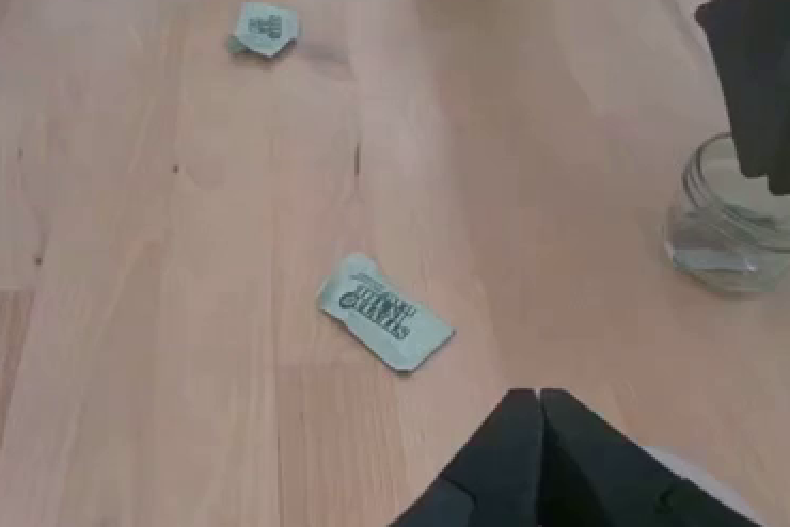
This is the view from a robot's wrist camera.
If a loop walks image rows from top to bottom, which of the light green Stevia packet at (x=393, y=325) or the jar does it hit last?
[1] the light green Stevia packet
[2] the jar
1
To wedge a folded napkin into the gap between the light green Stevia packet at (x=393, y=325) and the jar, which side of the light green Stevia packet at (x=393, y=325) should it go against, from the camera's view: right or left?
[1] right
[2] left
1
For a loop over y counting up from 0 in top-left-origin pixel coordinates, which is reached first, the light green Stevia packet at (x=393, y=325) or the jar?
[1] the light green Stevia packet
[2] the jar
2
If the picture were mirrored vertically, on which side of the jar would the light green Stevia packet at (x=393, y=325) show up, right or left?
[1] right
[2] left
2
